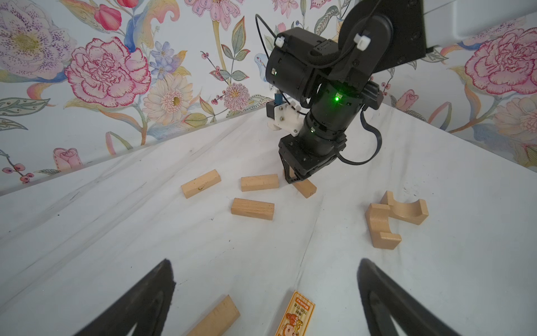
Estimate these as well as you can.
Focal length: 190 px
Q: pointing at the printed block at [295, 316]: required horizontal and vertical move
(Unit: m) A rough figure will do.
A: 0.04 metres right, 0.17 metres down
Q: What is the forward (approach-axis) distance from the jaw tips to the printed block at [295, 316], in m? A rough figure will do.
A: 0.06 metres
